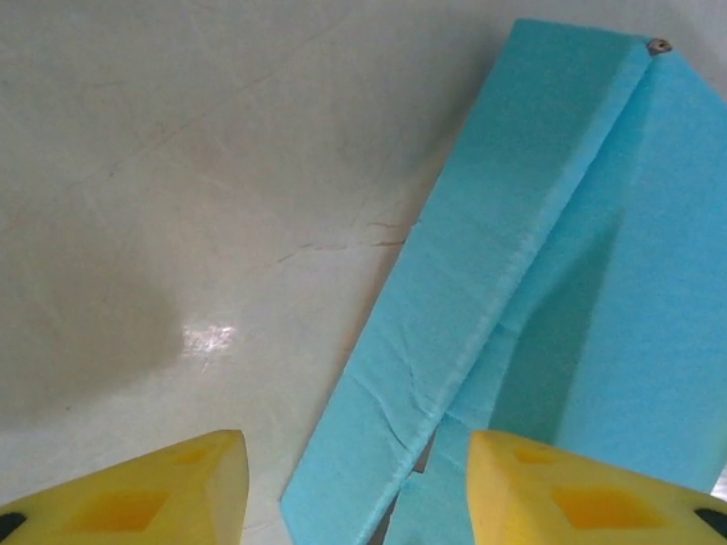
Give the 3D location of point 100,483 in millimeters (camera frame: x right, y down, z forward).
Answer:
(-36, 29, 71)

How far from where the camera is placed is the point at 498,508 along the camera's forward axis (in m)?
0.077

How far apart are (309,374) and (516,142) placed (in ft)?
0.225

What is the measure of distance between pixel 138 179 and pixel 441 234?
55 millimetres

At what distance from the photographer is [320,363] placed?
0.123 m

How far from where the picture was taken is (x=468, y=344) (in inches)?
3.82

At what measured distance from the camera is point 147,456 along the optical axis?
7.8 centimetres

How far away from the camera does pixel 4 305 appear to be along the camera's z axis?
0.257 ft

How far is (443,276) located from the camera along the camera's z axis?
102mm

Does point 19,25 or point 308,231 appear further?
point 308,231

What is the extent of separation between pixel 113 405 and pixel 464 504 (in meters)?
0.071

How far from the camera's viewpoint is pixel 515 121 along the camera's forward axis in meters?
0.093

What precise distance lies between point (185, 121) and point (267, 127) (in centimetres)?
1.4

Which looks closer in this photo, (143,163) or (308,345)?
(143,163)

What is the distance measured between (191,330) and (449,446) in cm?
5.6

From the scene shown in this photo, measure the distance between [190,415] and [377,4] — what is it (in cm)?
8.8

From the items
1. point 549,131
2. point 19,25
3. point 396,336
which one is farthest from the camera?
point 396,336

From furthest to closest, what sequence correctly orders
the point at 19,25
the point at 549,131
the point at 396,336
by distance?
the point at 396,336, the point at 549,131, the point at 19,25

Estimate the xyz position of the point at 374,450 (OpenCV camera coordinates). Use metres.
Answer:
(0.002, 0.038, 0.111)

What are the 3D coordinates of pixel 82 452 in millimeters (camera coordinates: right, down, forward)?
(-54, 34, 98)

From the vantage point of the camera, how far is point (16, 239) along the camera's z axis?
7.5 centimetres

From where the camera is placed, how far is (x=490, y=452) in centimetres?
8.0

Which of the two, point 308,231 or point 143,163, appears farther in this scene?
point 308,231
